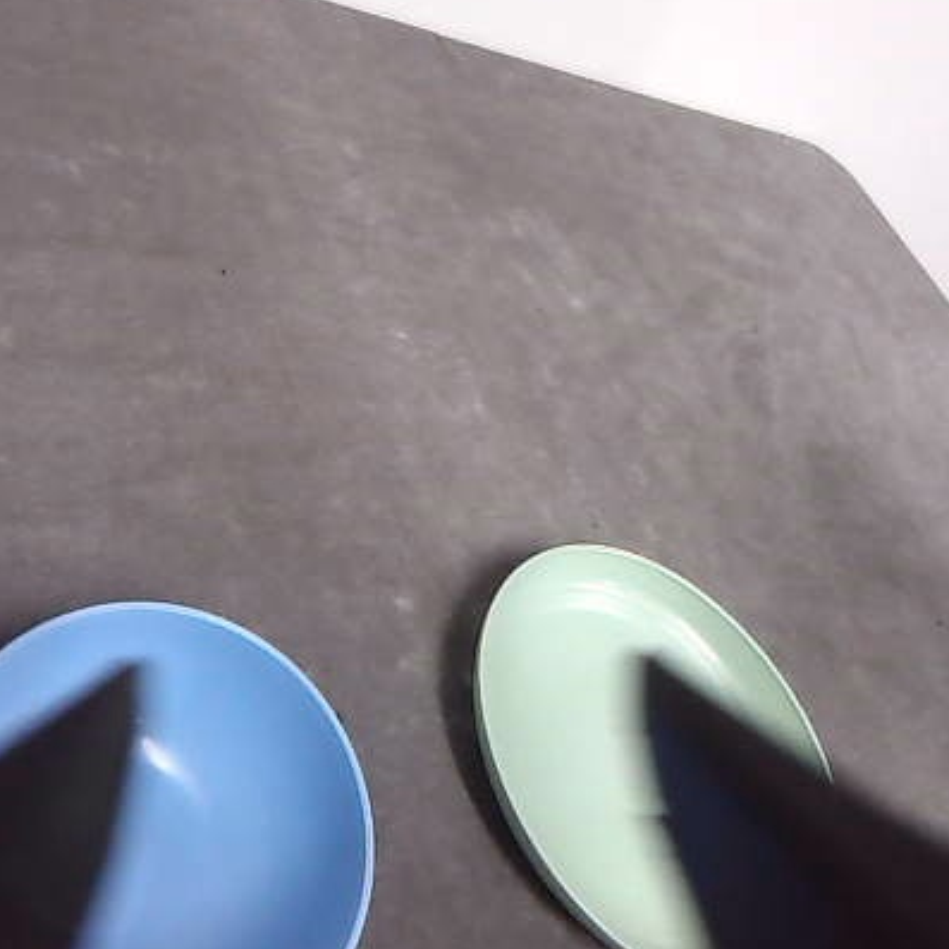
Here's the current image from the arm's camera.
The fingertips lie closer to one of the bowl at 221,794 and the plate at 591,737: the bowl.
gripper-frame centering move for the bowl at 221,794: Left by 0.060 m and down by 0.176 m.
